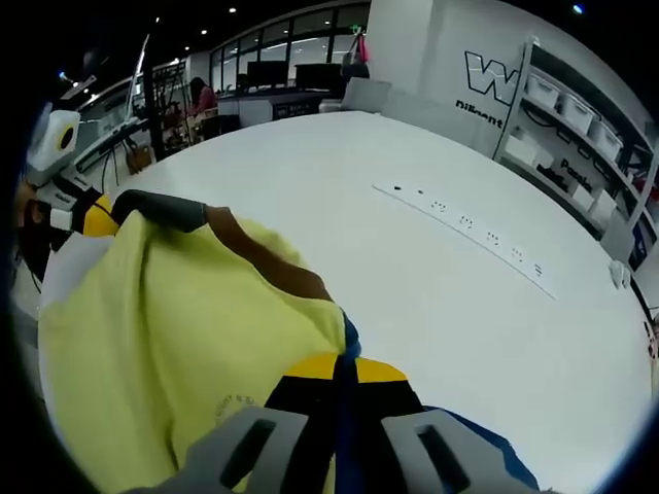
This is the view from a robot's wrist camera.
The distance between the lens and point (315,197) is 24.4cm.
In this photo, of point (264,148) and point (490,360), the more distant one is point (264,148).
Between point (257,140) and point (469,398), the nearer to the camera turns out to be point (469,398).
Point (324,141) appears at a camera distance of 40.6cm.
